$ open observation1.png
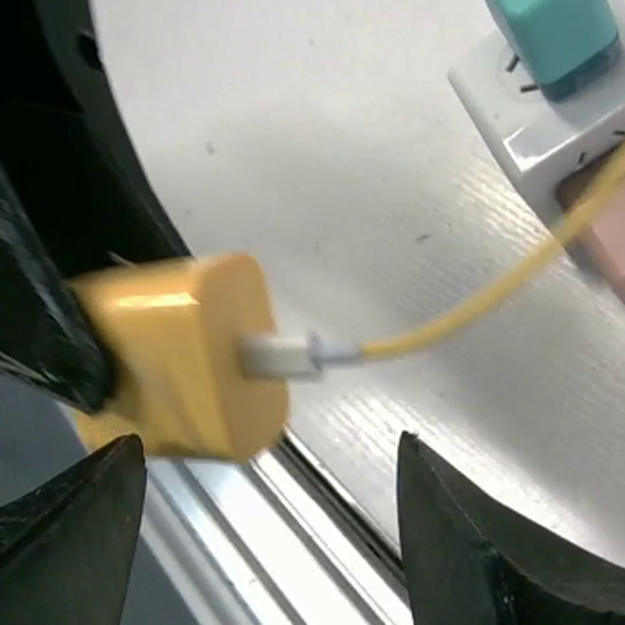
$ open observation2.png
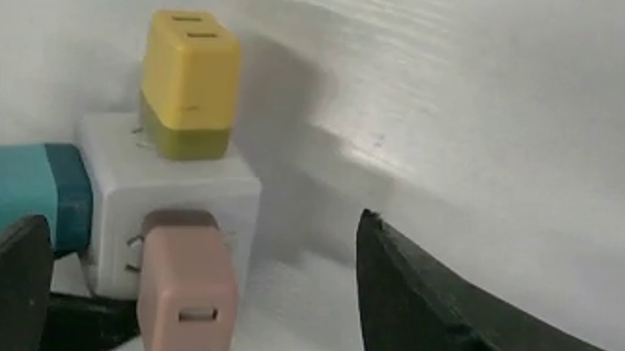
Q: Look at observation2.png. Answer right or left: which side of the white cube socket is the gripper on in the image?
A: right
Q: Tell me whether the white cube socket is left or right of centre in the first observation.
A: right
